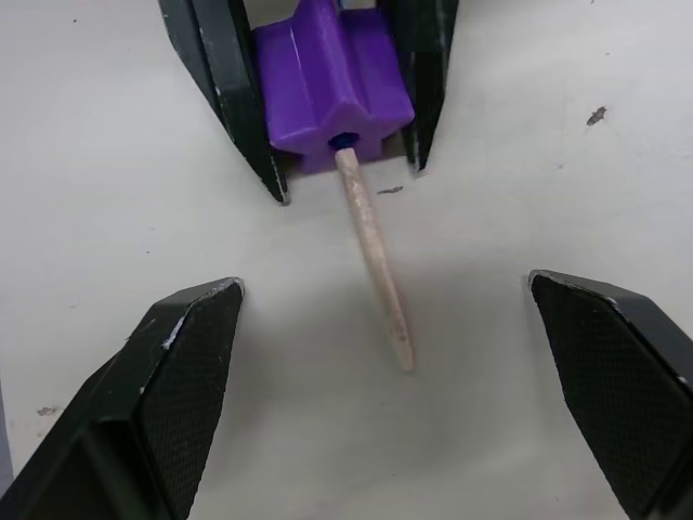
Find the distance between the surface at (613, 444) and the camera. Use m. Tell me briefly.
Somewhere near 0.073 m.

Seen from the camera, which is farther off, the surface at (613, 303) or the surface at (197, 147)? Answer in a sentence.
The surface at (197, 147) lies farther out.

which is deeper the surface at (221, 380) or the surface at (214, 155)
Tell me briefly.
The surface at (214, 155).

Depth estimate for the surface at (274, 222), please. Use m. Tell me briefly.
Estimated at 0.105 m.

